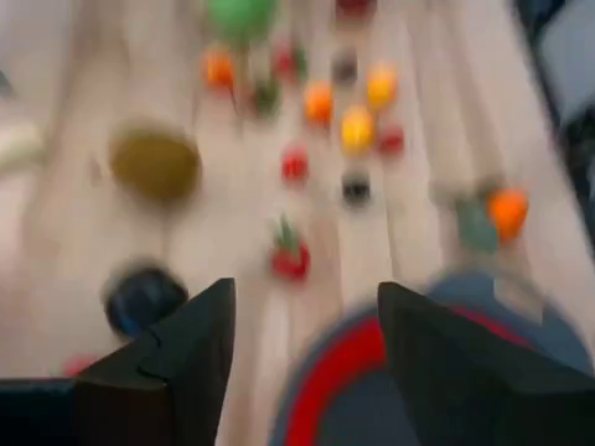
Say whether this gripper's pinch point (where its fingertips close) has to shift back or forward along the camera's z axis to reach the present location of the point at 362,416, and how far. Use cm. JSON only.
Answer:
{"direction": "forward", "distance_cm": 16.8}

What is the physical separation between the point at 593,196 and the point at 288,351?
318mm

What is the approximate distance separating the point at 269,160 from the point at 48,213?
18.7 cm

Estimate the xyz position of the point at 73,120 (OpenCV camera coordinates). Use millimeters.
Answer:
(-201, -92, 346)

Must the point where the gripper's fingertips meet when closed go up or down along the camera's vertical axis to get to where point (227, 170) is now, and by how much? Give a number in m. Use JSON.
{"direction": "up", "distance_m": 0.066}

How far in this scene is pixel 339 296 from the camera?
1.032 ft

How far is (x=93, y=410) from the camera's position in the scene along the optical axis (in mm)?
36

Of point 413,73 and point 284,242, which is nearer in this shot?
point 284,242

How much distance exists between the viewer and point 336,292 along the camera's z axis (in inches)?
12.41

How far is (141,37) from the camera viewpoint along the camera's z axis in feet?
1.298

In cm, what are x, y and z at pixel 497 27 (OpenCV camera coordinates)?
(22.7, -22.2, 47.1)

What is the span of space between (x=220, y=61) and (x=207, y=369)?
37.6cm

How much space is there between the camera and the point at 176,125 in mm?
358

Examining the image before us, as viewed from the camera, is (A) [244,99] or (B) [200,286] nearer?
(B) [200,286]

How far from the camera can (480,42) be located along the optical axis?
45.7cm

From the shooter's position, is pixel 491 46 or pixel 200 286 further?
pixel 491 46

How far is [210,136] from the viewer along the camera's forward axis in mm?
358

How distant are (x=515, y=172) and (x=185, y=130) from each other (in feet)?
1.011

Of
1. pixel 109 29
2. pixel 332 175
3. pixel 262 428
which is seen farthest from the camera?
pixel 109 29

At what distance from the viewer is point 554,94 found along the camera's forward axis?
1.433ft

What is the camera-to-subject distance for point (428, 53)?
43.9 cm

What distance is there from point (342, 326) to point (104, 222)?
20.3cm

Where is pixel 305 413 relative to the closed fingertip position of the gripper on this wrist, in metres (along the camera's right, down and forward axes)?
(0.002, 0.108, 0.159)

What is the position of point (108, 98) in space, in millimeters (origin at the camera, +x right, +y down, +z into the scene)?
(-176, -115, 360)

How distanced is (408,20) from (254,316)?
37.1 centimetres

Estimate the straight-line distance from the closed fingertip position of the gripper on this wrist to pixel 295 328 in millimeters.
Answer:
199

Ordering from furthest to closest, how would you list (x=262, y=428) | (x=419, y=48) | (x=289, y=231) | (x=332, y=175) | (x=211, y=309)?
(x=419, y=48) → (x=332, y=175) → (x=289, y=231) → (x=262, y=428) → (x=211, y=309)
